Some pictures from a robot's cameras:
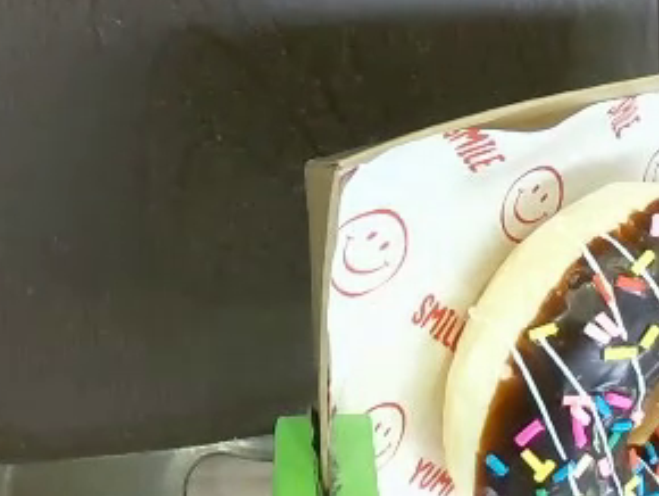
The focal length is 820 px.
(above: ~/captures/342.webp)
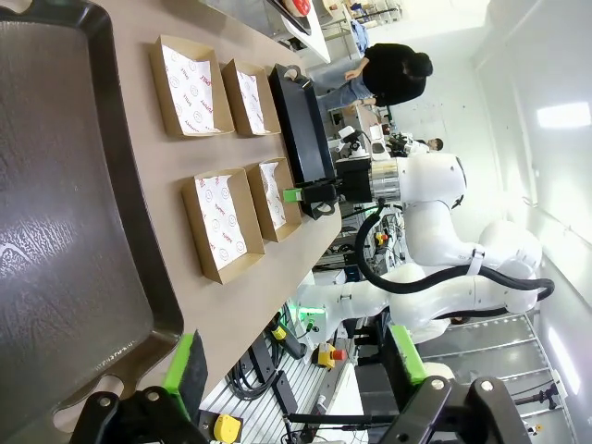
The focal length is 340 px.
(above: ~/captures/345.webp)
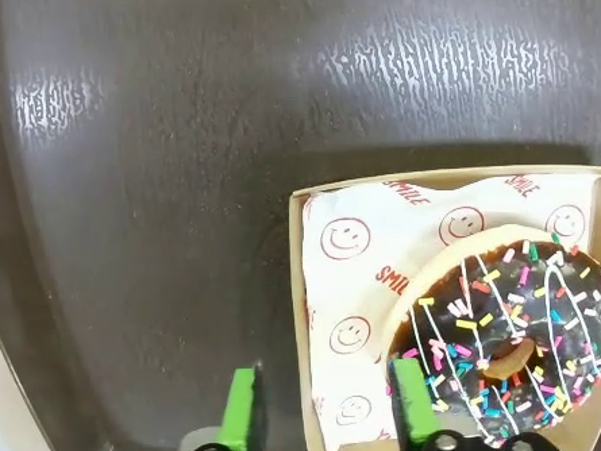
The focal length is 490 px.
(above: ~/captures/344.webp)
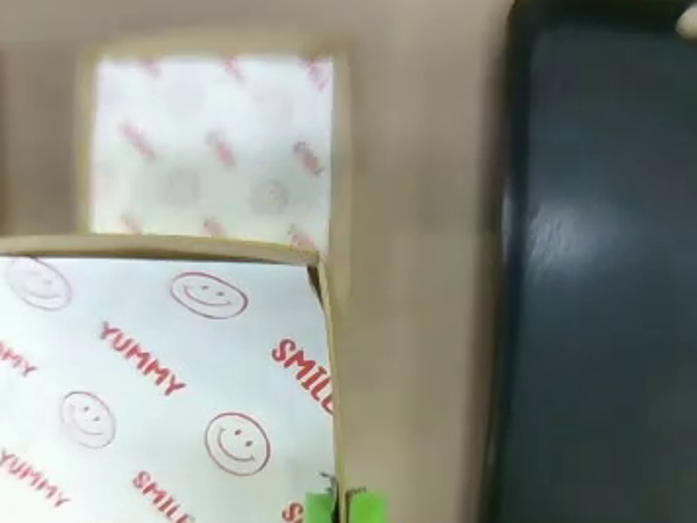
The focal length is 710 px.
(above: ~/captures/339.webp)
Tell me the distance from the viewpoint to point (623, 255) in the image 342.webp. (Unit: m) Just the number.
0.157
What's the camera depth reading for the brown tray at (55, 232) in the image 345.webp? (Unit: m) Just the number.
0.240
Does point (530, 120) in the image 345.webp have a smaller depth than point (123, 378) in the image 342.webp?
no
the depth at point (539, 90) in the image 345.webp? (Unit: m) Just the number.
2.702
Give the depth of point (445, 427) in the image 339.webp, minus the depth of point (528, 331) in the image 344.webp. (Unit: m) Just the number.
0.232
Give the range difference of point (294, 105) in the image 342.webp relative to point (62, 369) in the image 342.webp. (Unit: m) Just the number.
-0.034
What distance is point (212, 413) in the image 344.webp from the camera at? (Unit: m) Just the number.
0.226
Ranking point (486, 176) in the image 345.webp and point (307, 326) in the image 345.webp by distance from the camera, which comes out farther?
point (486, 176) in the image 345.webp
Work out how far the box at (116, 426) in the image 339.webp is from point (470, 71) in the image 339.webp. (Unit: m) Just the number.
0.275
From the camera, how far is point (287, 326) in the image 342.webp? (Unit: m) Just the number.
0.257
